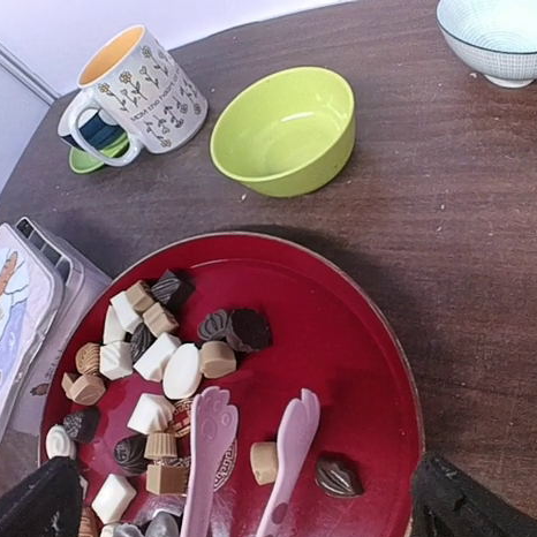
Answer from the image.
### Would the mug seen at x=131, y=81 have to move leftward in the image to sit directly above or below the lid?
yes

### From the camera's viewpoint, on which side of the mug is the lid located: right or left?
left

